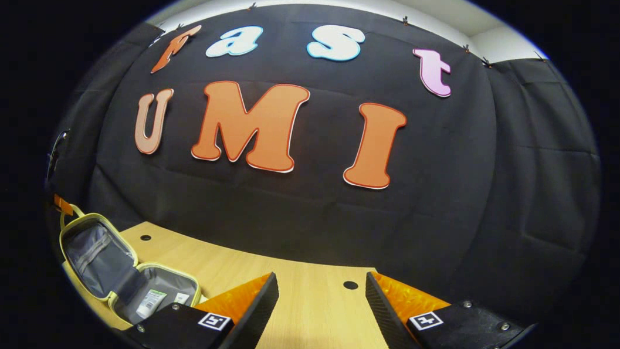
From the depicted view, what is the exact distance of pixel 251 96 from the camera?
1.726ft

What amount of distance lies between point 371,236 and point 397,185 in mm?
227

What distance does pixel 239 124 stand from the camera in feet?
1.762

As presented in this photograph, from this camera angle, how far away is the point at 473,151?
538 mm

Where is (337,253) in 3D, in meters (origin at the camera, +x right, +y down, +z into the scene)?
(0.098, 0.321, 0.624)

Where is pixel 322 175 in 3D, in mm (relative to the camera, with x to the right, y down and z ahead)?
(37, 4, 570)

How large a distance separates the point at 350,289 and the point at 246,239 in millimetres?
413

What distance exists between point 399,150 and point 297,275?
57.8cm

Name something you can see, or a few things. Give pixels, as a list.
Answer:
- wooden table (307, 346)
- pale yellow-green suitcase (119, 296)

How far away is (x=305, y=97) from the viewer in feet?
1.728

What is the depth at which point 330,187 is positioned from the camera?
577 mm

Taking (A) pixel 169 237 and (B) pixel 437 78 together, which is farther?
(A) pixel 169 237

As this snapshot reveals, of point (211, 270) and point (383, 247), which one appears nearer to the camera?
point (211, 270)

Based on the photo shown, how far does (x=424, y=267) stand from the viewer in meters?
0.618

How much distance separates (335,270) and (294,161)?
0.470 meters

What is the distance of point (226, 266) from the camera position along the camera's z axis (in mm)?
518

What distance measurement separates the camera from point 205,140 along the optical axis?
21.39 inches
